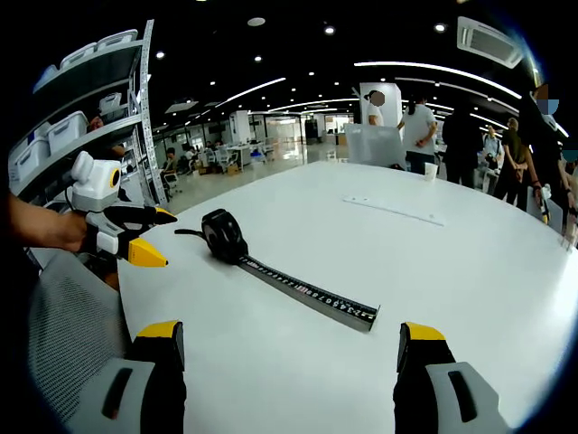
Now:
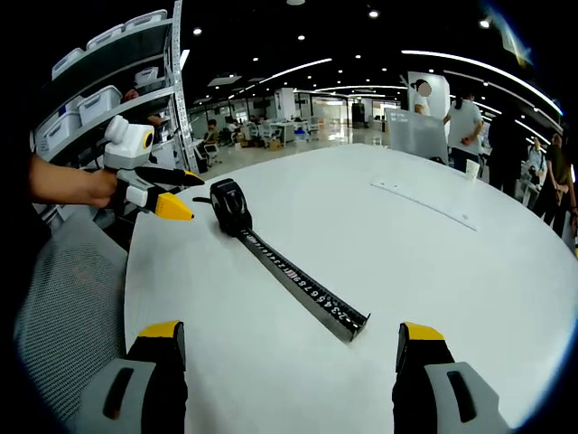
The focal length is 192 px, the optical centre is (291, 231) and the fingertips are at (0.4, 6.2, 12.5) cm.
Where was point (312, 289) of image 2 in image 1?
[326, 298]
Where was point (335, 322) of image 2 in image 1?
[353, 318]
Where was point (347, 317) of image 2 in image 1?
[361, 312]
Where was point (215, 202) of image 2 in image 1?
[210, 234]
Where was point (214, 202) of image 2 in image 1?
[208, 234]
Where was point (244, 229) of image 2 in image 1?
[242, 256]
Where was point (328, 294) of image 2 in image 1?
[340, 299]
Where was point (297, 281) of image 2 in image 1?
[310, 294]
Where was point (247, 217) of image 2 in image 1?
[243, 245]
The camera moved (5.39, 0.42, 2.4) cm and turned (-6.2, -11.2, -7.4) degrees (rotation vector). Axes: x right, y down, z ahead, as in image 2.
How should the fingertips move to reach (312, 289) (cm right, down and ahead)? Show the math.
Same point in image 1: (326, 298)
Lens distortion: small
Without the rotation = (326, 298) rotated by (6.2, 11.2, 7.4) degrees = (357, 285)
Shift in x = 357 - 312 = 45 px
Pixels from centre = 357 - 291 = 66 px
Depth = (focal length * move right - pixels from centre * move ahead) / shift = (192 * 5.39 - 66 * 2.4) / 45 = (1034.88 - 158.4) / 45 = 876.48 / 45 = 19.5 cm
Right of the camera ≈ 2.3 cm
Down from the camera ≈ 6.1 cm
From the fingertips = (right, down, depth) - fingertips = (2.3, 6.1, 19.5) - (0.4, 6.2, 12.5) = (1.9, -0.1, 7.0) cm
Between the fingers? no
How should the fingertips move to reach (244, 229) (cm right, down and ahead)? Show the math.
Same point in image 1: (242, 256)
Lens distortion: small
Without the rotation = (242, 256) rotated by (6.2, 11.2, 7.4) degrees = (279, 231)
Shift in x = 279 - 244 = 35 px
Pixels from centre = 279 - 291 = -12 px
Depth = (focal length * move right - pixels from centre * move ahead) / shift = (192 * 5.39 - (-12) * 2.4) / 35 = (1034.88 - (-28.8)) / 35 = 1063.68 / 35 = 30.4 cm
Right of the camera ≈ -7.6 cm
Down from the camera ≈ -0.4 cm
From the fingertips = (right, down, depth) - fingertips = (-7.6, -0.4, 30.4) - (0.4, 6.2, 12.5) = (-8.0, -6.6, 17.9) cm
Between the fingers? no
